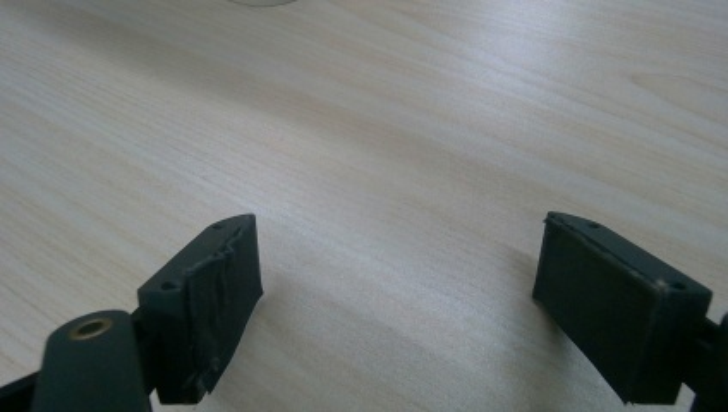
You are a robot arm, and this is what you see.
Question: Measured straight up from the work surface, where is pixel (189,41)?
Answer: 0.0 cm

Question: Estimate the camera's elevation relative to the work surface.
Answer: 10.4 cm

